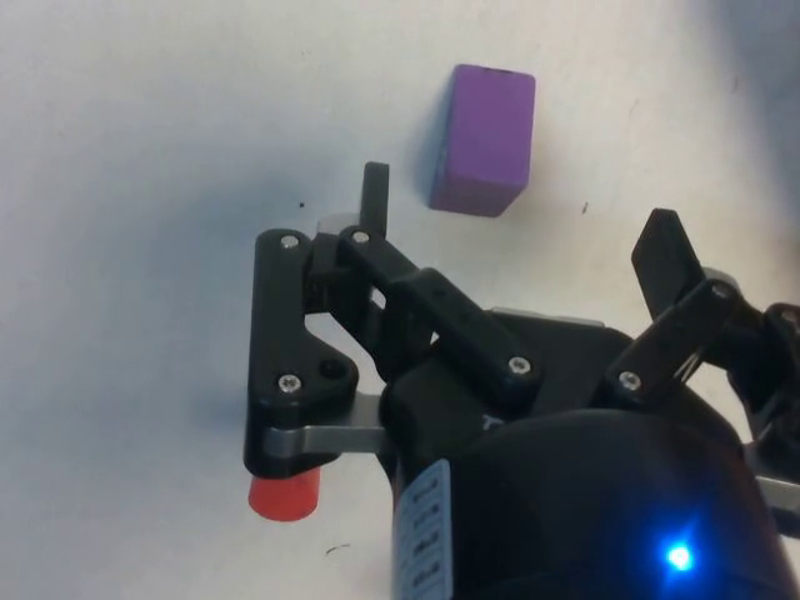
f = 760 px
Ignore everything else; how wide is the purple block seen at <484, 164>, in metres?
It measures about 0.030 m.
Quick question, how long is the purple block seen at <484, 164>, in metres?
I'd say 0.054 m.
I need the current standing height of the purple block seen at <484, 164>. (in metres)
I'd say 0.030 m.
